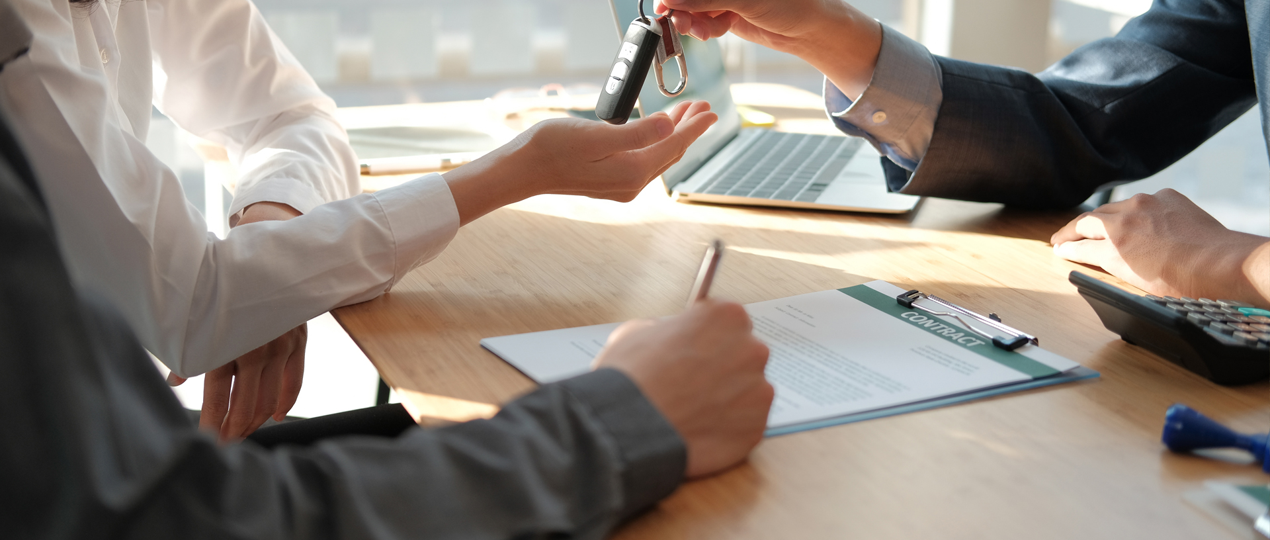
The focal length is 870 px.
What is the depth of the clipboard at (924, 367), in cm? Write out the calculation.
Opposite edges: (765, 433), (1098, 373)
Actual size ≈ 23.4 cm
Apparent size = √((1098 − 765)² + (433 − 373)²) = 338 px
Distance = focal length × actual size ÷ apparent size = 870 × 23.4 ÷ 338 = 60.2 cm
